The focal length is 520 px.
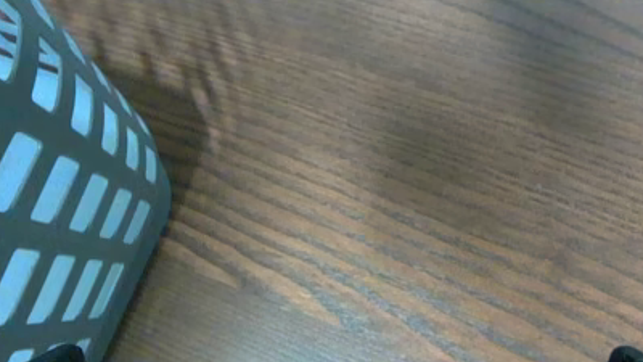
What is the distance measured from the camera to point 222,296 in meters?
0.289

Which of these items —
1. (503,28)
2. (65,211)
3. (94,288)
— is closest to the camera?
(65,211)

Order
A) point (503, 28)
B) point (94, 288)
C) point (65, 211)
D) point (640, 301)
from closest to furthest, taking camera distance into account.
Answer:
point (65, 211) < point (94, 288) < point (640, 301) < point (503, 28)

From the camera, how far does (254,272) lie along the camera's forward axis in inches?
11.40

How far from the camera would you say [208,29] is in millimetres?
337

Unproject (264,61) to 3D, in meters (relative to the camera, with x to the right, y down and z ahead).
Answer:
(-0.035, -0.073, 0.324)

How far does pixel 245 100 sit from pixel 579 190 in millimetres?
197

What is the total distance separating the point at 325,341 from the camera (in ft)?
0.899

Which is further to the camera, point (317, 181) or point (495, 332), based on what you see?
point (317, 181)

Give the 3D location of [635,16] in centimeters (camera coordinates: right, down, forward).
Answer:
(18.3, -9.5, 29.6)

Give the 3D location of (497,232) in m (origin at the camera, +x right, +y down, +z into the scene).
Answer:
(0.094, 0.028, 0.275)

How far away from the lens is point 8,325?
18.0cm

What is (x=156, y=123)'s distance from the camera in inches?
12.76

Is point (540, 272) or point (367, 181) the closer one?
point (540, 272)

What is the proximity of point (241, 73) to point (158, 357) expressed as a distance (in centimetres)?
17.2

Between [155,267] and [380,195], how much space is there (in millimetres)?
134

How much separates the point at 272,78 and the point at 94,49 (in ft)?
0.403

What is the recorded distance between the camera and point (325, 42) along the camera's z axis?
32.2 cm

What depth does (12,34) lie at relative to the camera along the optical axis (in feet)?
0.495

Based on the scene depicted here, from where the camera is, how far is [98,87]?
206mm

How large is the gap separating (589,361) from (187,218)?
0.228 meters

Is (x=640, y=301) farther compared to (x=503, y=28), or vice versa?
(x=503, y=28)

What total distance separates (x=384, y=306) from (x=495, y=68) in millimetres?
150
